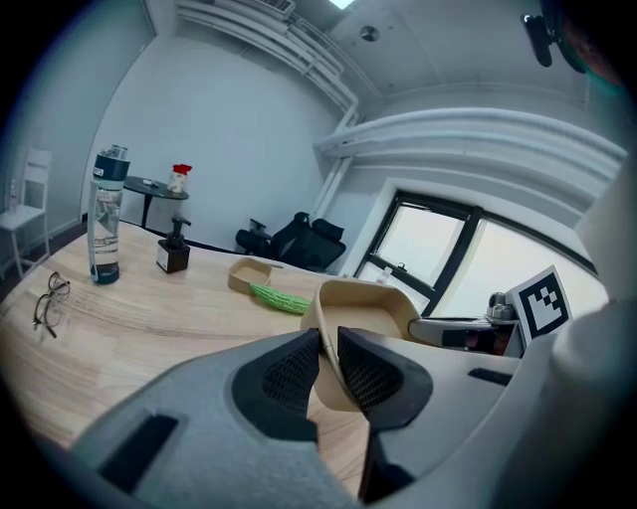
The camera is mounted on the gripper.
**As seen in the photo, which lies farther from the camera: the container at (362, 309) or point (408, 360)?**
The container at (362, 309)

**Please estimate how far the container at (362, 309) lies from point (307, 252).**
Roughly 123.7 centimetres

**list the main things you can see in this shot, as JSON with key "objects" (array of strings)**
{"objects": ["gripper", "wooden table", "water bottle", "eyeglasses", "dark pump bottle", "small tan tray", "larger tan tray", "green bumpy vegetable", "black and white marker", "white chair", "small round table", "black office chairs", "window", "white pipes"]}

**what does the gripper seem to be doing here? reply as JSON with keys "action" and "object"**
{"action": "gripping the edge", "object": "tan open-top tray"}

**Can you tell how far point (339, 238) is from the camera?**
Roughly 141.3 centimetres

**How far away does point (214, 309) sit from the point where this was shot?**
Roughly 28.0 centimetres

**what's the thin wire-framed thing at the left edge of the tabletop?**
It's a pair of eyeglasses.

